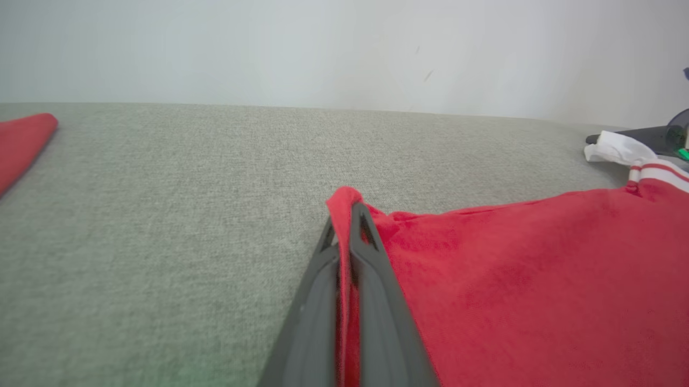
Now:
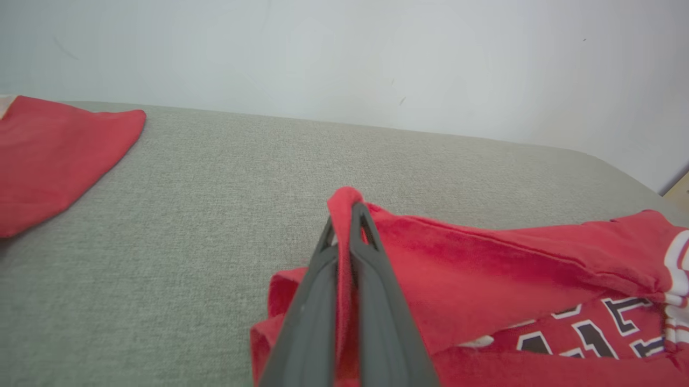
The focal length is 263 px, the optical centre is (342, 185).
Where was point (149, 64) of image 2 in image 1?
[90, 41]
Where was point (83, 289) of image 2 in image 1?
out of view
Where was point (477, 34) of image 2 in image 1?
out of view
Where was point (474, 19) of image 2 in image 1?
out of view
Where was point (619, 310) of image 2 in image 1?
out of view
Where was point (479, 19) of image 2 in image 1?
out of view
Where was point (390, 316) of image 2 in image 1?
on the gripper
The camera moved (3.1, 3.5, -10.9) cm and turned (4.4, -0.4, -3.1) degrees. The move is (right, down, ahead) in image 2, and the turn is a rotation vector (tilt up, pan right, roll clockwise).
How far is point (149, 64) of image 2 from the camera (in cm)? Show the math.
Same point in image 1: (90, 41)
Lens distortion: too large to triangulate
Depth by eye ≈ 40.2 cm
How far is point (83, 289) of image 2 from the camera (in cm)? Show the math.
Same point in image 1: out of view, so can't triangulate
Depth by eye ≈ 12.0 cm
